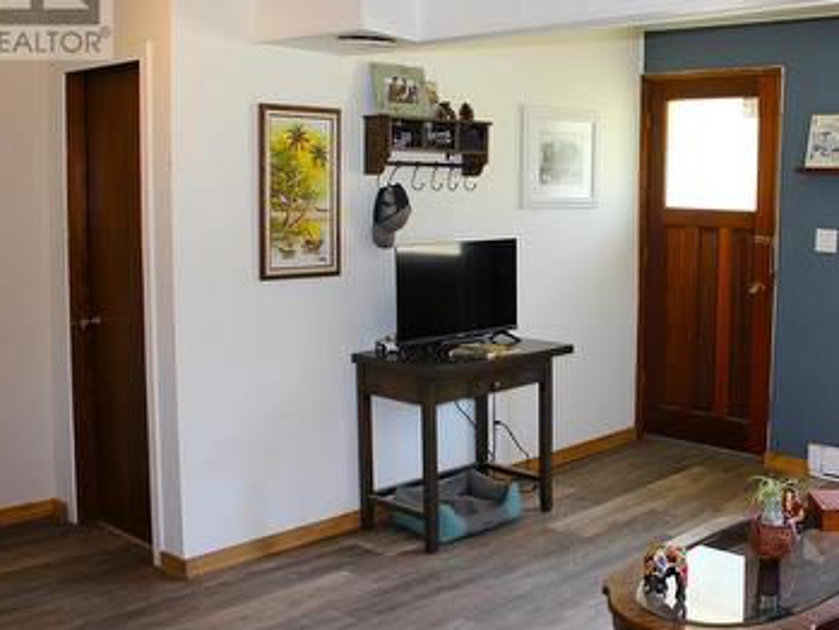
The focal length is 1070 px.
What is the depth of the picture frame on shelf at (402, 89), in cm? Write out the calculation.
Opposite edges: (371, 93), (436, 94)
Real span ≈ 26.8 cm
Apparent span = √((436 - 371)² + (94 - 93)²) = 65 px
Depth = focal length · real span / apparent span = 1070 · 26.8 / 65 = 441.2 cm
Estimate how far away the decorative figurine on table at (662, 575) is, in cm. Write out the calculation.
Opposite edges: (665, 544), (665, 599)
Real span ≈ 14.3 cm
Apparent span = 599 - 544 = 55 px
Depth = focal length · real span / apparent span = 1070 · 14.3 / 55 = 278.2 cm
